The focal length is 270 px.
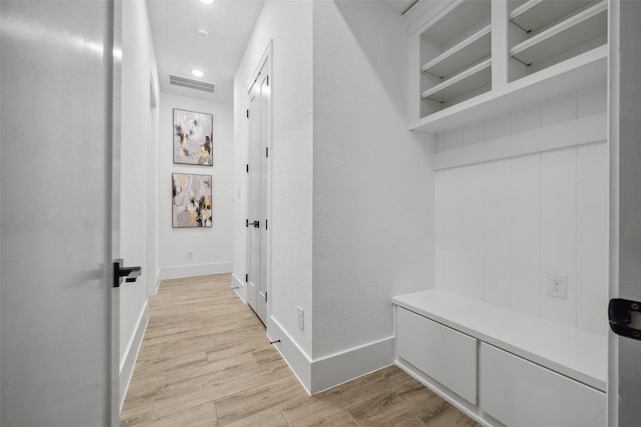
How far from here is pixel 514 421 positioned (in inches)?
47.4

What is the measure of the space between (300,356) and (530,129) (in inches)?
77.0

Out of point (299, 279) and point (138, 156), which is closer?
point (299, 279)

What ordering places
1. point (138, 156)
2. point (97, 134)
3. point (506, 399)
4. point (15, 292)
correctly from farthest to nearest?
point (138, 156)
point (506, 399)
point (97, 134)
point (15, 292)

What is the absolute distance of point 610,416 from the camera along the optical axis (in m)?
0.49

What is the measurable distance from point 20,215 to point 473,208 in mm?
2127

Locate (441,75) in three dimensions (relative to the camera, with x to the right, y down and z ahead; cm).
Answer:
(92, -105, 202)

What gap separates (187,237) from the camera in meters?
4.40

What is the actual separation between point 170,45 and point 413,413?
411 centimetres

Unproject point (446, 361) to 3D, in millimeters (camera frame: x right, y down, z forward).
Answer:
(706, 833, 1491)

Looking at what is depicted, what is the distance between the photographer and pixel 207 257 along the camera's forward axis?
14.9 ft

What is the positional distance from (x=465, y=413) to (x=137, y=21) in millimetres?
3351

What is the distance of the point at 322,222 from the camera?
1581 mm

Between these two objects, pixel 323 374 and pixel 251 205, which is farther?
pixel 251 205

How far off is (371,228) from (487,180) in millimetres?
857

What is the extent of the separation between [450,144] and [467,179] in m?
0.31

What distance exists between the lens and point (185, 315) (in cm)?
269

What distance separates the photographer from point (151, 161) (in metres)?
2.99

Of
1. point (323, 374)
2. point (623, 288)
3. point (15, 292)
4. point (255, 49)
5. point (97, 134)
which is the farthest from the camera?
point (255, 49)

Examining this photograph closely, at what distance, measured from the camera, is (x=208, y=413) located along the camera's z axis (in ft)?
4.53

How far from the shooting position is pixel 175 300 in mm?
3148

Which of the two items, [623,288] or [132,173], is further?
[132,173]

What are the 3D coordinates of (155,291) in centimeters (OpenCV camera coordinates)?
(-209, 99, 337)
